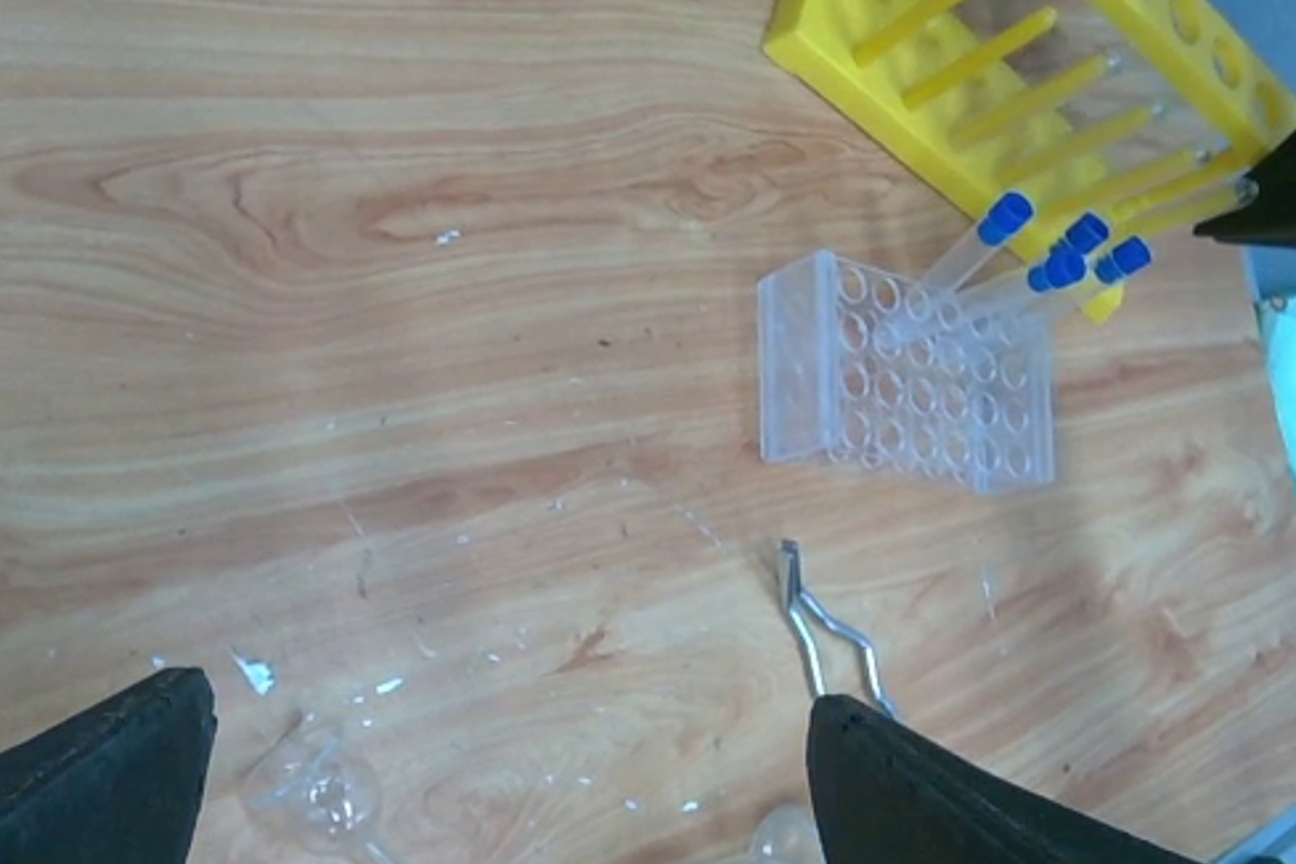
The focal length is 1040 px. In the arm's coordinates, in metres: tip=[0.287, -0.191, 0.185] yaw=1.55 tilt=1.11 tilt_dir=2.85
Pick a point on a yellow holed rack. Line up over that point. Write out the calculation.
Yellow holed rack: at (878, 41)
Going straight down, the gripper lands at: (230, 719)
Offset right in the picture ~ 0.244 m
Offset up in the picture ~ 0.289 m
Picture right, in the arm's axes = (cos(yaw), sin(yaw)) = (cos(1.55), sin(1.55)) = (0.021, 1.000)
Picture up, in the arm's axes = (-sin(yaw), cos(yaw)) = (-1.000, 0.021)
Move = offset right * picture right + offset up * picture up = 0.244 * (0.021, 1.000) + 0.289 * (-1.000, 0.021) = (-0.284, 0.250) m
New position = tip + move = (0.287, -0.191) + (-0.284, 0.250) = (0.003, 0.059) m
Length of the move = sqrt((-0.284)**2 + 0.250**2) = 0.378 m
Already lined up (within 0.02 m)? 0.378 >= 0.02, so no
